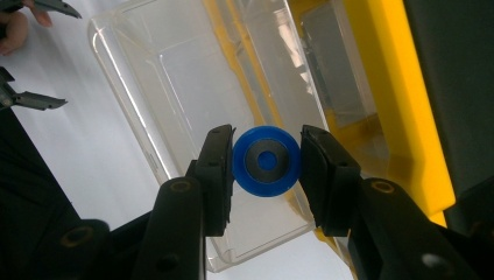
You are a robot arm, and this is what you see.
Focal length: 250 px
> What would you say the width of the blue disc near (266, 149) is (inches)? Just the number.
0.9
